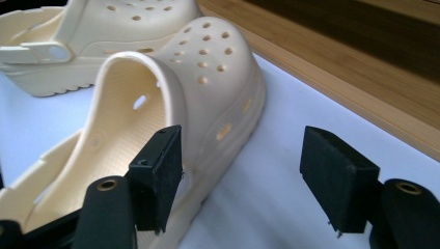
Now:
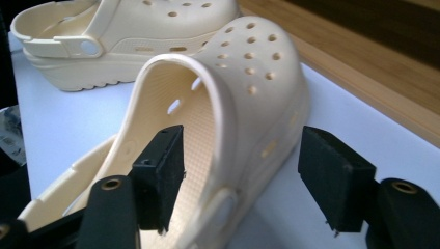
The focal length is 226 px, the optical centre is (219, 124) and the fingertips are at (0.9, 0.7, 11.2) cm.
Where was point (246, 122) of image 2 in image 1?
[197, 108]
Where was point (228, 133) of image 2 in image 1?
[178, 117]
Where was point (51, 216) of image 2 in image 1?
[23, 204]
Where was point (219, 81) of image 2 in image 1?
[170, 74]
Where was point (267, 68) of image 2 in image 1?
[219, 62]
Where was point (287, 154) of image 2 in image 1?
[245, 138]
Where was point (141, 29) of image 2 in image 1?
[108, 33]
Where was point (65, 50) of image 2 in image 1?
[34, 56]
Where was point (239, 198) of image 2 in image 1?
[196, 178]
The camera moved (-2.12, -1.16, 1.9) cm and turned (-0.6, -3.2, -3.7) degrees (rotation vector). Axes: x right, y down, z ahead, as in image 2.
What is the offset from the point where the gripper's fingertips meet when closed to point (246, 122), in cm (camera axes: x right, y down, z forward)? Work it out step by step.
In image 1: (197, 108)
Lens distortion: small
Without the rotation = (197, 108) rotated by (0.6, 3.2, 3.7) degrees = (211, 105)
Disparity in x = 211 - 246 = -35 px
Pixels from centre = 211 - 219 = -8 px
Depth = (focal length × move right - pixels from centre × move ahead) / disparity = (226 × (-2.12) - (-8) × 1.9) / (-35) = (-479.12 - (-15.2)) / (-35) = -463.92 / (-35) = 13.3 cm
Right of the camera = (x - centre x) × depth / focal length = (246 - 219) × 13.3 / 226 = 1.6 cm
Down from the camera = (y - centre y) × depth / focal length = (122 - 124) × 13.3 / 226 = -0.1 cm
Offset = (right, down, depth) - fingertips = (1.6, -0.1, 13.3) - (0.9, 0.7, 11.2) = (0.7, -0.8, 2.1) cm
Between the fingers? no
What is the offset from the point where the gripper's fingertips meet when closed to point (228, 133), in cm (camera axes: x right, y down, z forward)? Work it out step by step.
In image 1: (178, 117)
Lens distortion: small
Without the rotation = (178, 117) rotated by (0.6, 3.2, 3.7) degrees = (192, 112)
Disparity in x = 192 - 228 = -36 px
Pixels from centre = 192 - 219 = -27 px
Depth = (focal length × move right - pixels from centre × move ahead) / disparity = (226 × (-2.12) - (-27) × 1.9) / (-36) = (-479.12 - (-51.3)) / (-36) = -427.82 / (-36) = 11.9 cm
Right of the camera = (x - centre x) × depth / focal length = (228 - 219) × 11.9 / 226 = 0.5 cm
Down from the camera = (y - centre y) × depth / focal length = (133 - 124) × 11.9 / 226 = 0.5 cm
Offset = (right, down, depth) - fingertips = (0.5, 0.5, 11.9) - (0.9, 0.7, 11.2) = (-0.4, -0.2, 0.7) cm
Between the fingers? maybe
